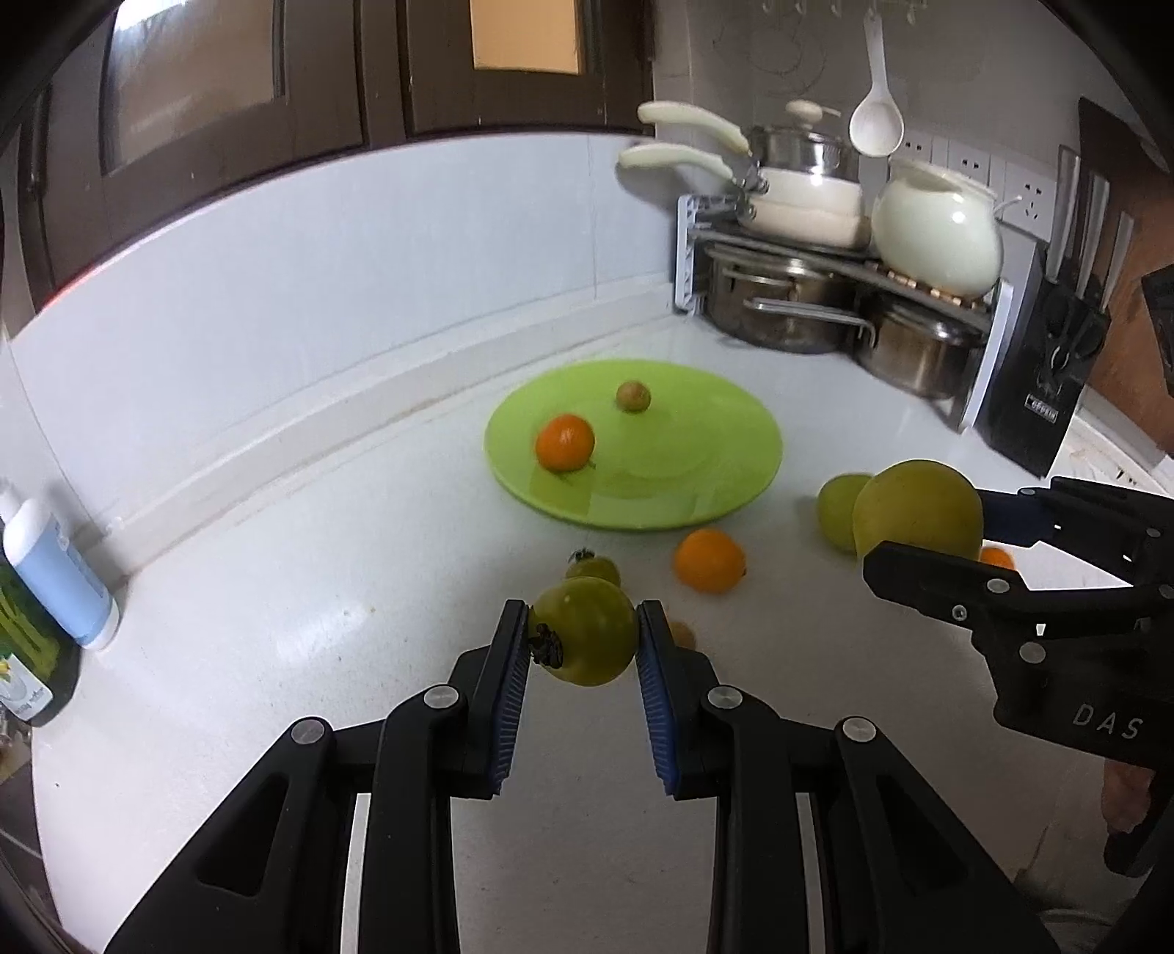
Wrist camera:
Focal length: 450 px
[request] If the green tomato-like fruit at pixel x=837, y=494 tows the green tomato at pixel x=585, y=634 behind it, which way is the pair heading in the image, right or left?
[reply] right
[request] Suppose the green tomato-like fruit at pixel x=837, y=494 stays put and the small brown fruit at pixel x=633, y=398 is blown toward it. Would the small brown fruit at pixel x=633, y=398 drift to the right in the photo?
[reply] yes
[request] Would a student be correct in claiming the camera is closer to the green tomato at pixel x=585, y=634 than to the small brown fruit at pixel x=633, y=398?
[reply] yes
